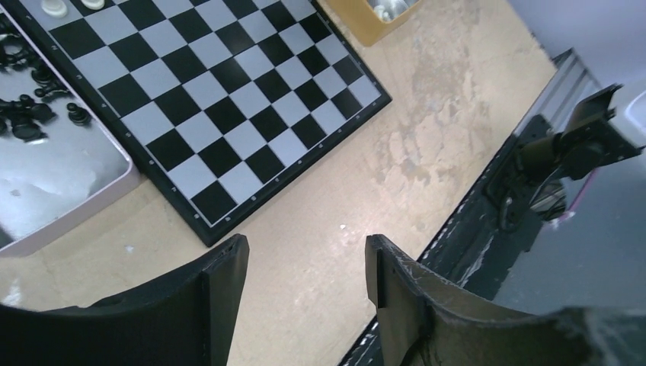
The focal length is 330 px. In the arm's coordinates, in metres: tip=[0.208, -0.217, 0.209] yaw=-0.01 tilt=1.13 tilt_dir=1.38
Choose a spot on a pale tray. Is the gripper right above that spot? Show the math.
Pale tray: at (69, 191)
Where the gripper would land: (248, 259)
Offset right in the picture ≈ -0.157 m
Offset up in the picture ≈ 0.054 m
Picture right, in the arm's axes = (cos(yaw), sin(yaw)) = (cos(-0.01), sin(-0.01)) = (1.000, -0.010)
Picture up, in the arm's axes = (-sin(yaw), cos(yaw)) = (0.010, 1.000)
Move = offset right × picture right + offset up × picture up = -0.157 × (1.000, -0.010) + 0.054 × (0.010, 1.000) = (-0.156, 0.056) m
Goal = tip + move = (0.208, -0.217) + (-0.156, 0.056) = (0.052, -0.161) m
Length of the move = √((-0.156)² + 0.056²) = 0.166 m
Lined up (within 0.02 m)? 0.166 ≥ 0.02, so no
